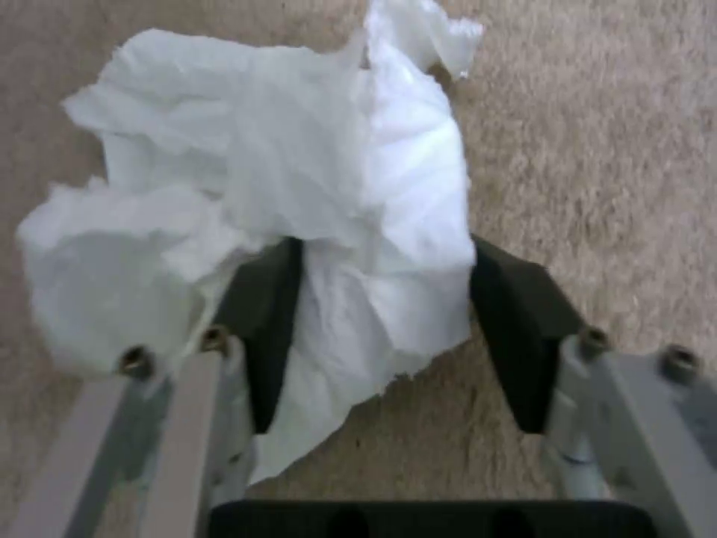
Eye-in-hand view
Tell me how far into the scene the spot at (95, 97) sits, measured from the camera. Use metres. 0.138 m from the camera.
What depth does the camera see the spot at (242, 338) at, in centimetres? Its depth is about 8.3 cm.
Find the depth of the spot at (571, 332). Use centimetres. I'd estimate 8.2 cm.
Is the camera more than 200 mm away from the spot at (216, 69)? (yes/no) No
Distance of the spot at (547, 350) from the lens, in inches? It's roughly 3.2 in from the lens.
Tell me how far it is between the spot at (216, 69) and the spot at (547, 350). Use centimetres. About 12.6 cm apart.
